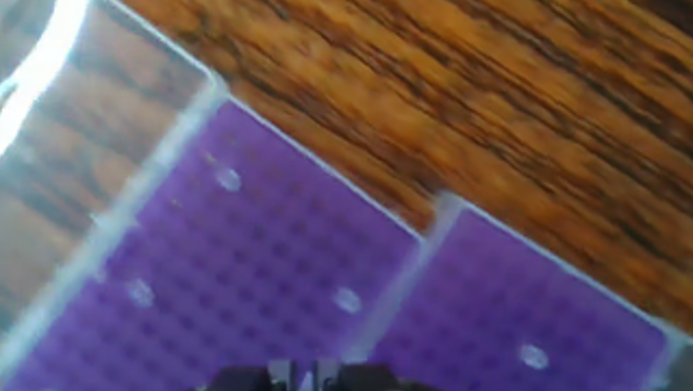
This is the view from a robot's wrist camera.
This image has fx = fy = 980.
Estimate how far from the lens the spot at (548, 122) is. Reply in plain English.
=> Roughly 14.0 inches.
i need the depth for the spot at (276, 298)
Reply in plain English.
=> Looks like 13.5 inches.
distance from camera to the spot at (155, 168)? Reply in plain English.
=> Maybe 13.7 inches.
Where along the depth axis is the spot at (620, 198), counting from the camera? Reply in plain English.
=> About 14.2 inches.
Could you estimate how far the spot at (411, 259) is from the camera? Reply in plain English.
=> I'd say 13.6 inches.
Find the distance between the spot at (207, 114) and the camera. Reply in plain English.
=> 13.7 inches or so.
